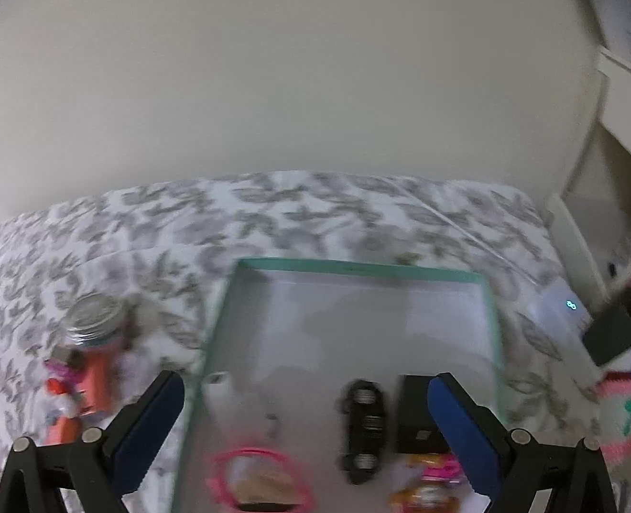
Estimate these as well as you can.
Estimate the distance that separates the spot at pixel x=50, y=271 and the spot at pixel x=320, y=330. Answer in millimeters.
Straight line: 435 mm.

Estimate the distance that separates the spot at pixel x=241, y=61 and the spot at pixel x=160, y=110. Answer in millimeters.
Straight line: 144 mm.

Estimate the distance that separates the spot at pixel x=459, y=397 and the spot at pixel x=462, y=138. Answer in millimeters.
Straight line: 377 mm.

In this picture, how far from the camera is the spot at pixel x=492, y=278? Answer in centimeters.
It's roughly 27.3 cm from the lens.

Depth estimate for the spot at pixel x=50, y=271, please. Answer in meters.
About 0.327 m.

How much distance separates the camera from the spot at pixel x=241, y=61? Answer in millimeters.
The spot at pixel x=241, y=61 sits about 309 mm away.

